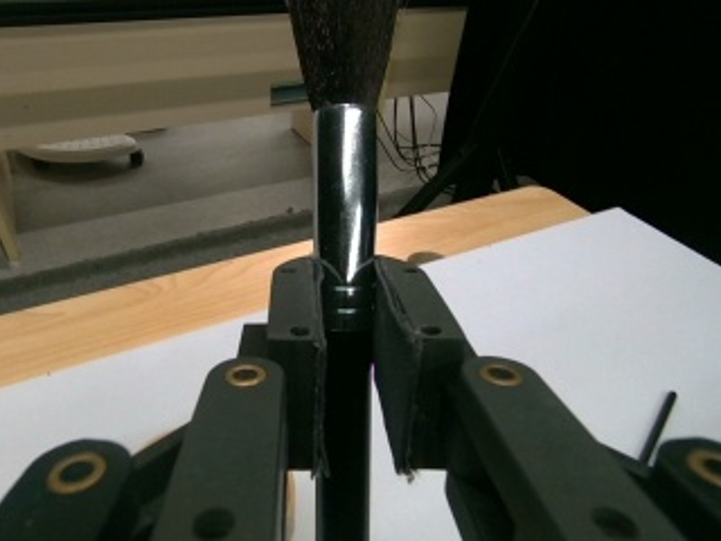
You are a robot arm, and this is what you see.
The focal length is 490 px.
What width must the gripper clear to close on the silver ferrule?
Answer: Roughly 1.1 centimetres
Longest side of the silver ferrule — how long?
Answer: Roughly 4.0 centimetres
